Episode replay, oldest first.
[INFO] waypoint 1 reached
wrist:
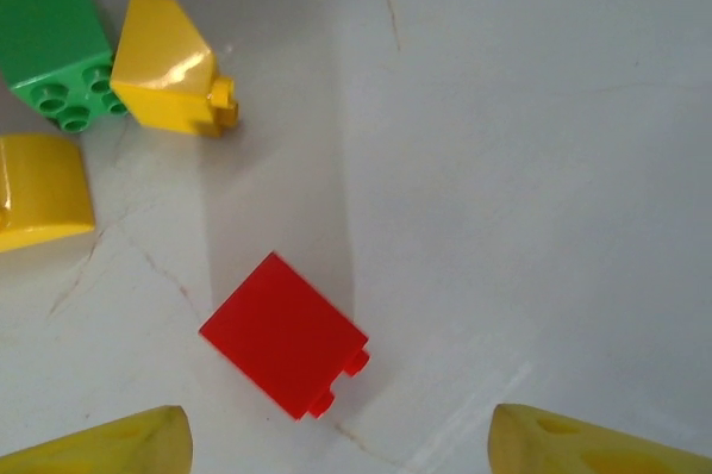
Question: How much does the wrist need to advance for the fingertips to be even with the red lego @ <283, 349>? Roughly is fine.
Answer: 40 millimeters

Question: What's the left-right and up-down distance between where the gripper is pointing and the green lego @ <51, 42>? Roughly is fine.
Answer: Left 85 millimeters, up 69 millimeters

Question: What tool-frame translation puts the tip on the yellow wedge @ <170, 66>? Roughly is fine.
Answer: Left 51 millimeters, up 63 millimeters, forward 81 millimeters

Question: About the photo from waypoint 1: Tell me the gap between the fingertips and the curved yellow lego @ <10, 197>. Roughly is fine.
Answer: 124 millimeters

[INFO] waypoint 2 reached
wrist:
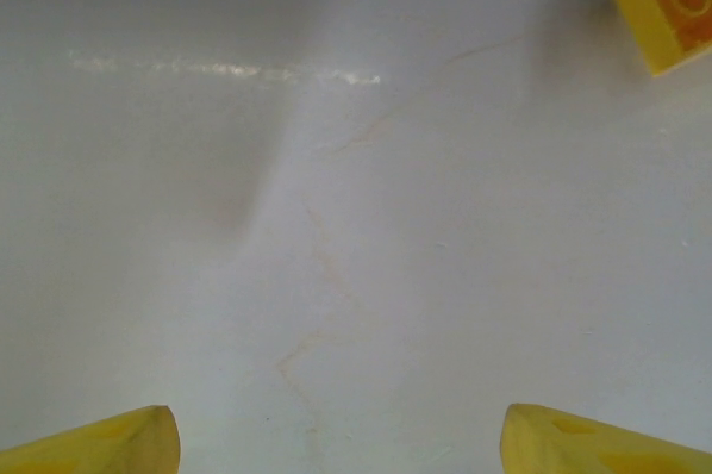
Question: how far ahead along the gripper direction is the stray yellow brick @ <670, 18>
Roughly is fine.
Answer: 72 millimeters

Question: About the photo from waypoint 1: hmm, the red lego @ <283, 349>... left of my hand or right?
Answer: Left

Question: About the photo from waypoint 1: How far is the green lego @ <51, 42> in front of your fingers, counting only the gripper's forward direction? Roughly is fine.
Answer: 81 millimeters

